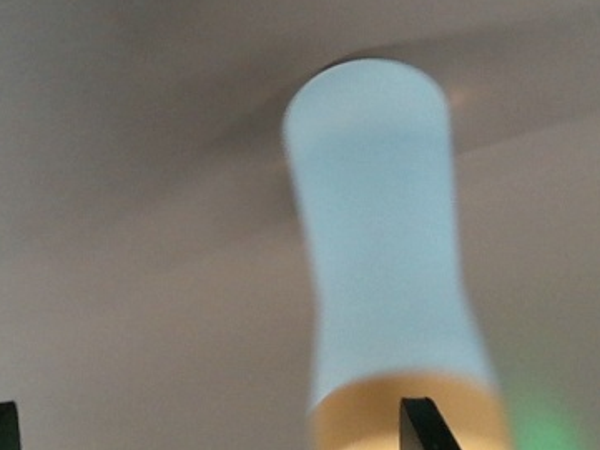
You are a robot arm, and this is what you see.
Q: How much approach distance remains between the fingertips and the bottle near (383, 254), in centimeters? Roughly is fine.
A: Still 4 cm.
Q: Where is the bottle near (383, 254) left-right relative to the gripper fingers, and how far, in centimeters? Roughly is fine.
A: Looks like 5 cm to the right.
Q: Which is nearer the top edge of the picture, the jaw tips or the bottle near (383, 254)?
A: The bottle near (383, 254) is nearer the top of the picture than the jaw tips.
